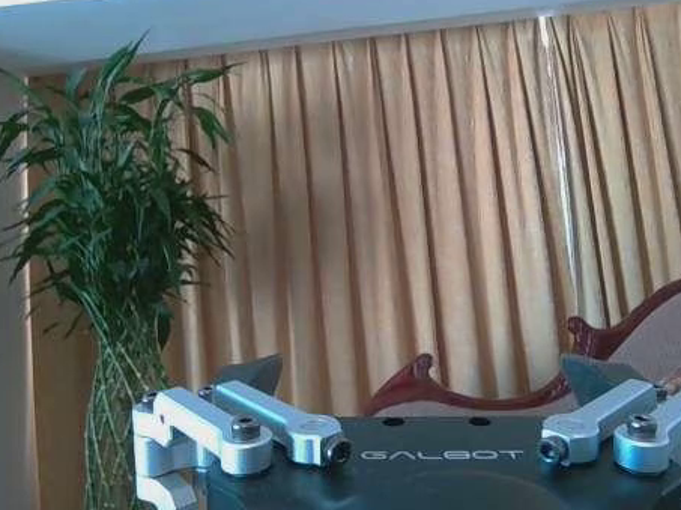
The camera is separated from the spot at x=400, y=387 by 2.14m.
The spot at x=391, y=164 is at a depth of 2.74m.
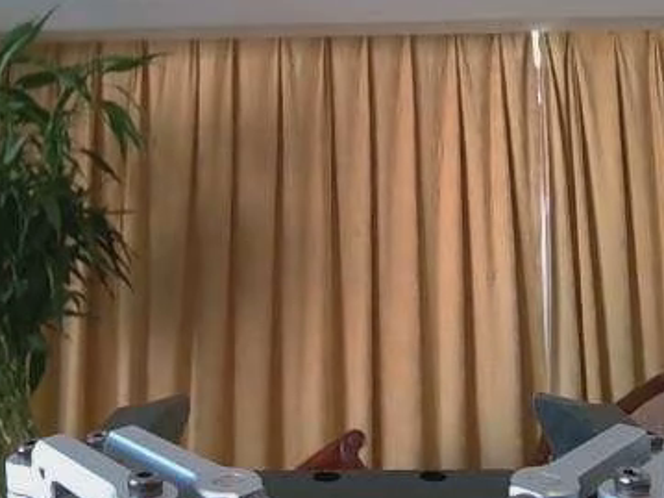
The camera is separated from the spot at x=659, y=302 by 2.70m.
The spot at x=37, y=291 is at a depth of 2.02m.
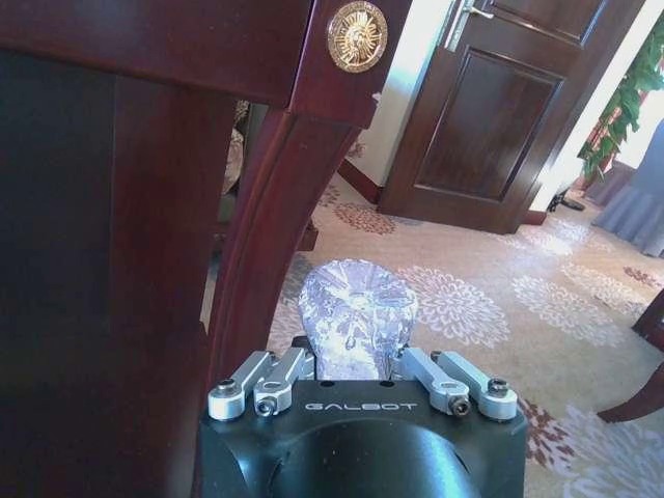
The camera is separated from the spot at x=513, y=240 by 2.16m.
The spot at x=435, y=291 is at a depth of 1.47m.
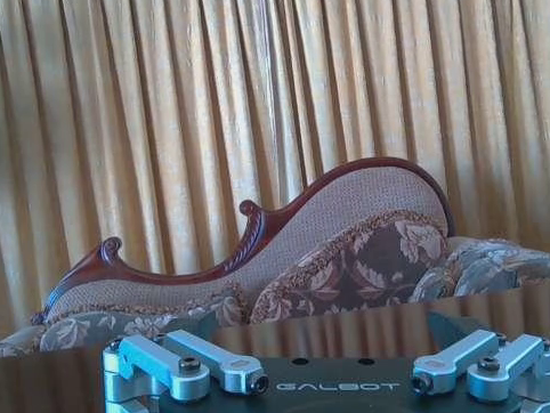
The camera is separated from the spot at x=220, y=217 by 2.33m.
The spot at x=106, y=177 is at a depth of 2.32m.
